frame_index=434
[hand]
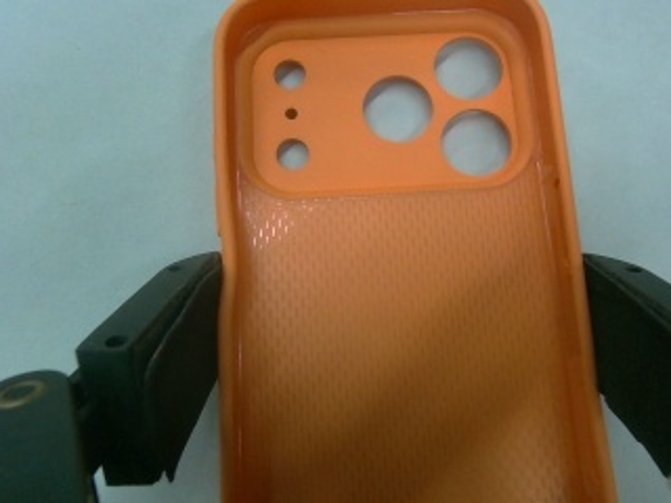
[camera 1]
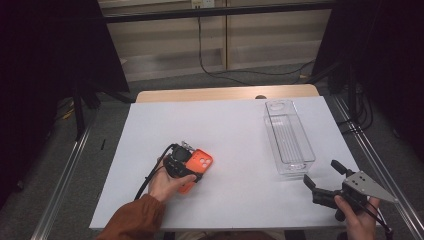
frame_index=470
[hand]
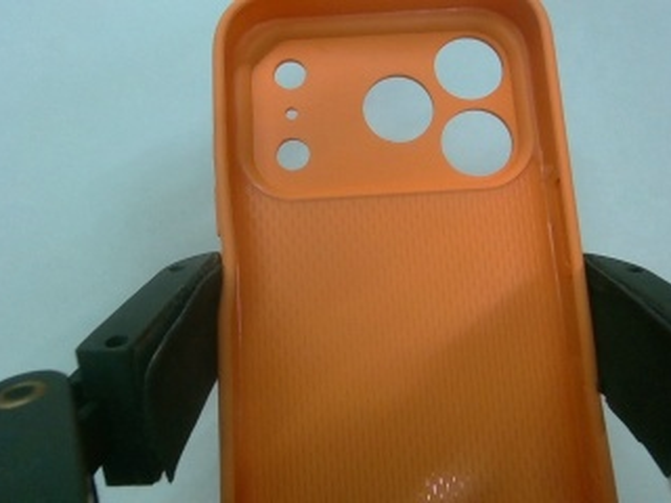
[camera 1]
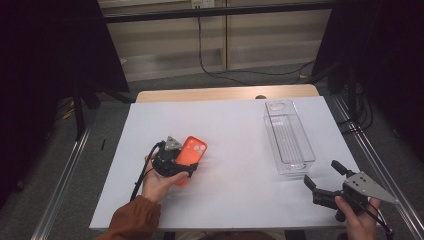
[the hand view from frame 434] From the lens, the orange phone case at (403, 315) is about 9 cm away.
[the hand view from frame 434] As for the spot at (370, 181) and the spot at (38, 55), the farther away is the spot at (38, 55).
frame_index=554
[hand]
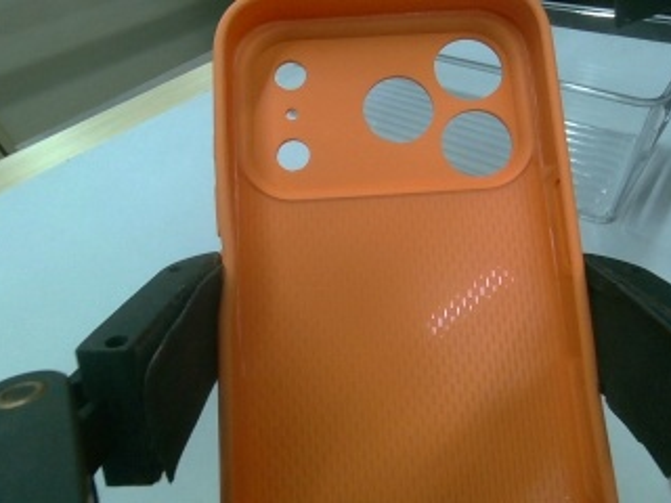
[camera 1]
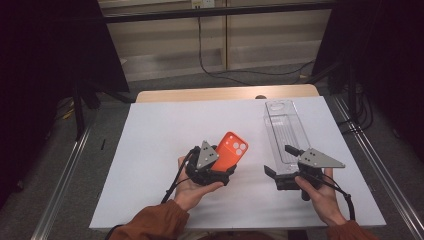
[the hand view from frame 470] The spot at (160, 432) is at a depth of 7 cm.
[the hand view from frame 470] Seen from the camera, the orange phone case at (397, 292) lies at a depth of 9 cm.
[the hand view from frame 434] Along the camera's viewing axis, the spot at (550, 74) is 9 cm out.
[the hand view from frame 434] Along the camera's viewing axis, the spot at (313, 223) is 9 cm out.
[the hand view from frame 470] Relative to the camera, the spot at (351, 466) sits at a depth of 8 cm.
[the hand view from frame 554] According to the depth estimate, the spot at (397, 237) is 9 cm from the camera.
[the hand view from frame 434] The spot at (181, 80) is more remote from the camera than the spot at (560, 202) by 3 cm.
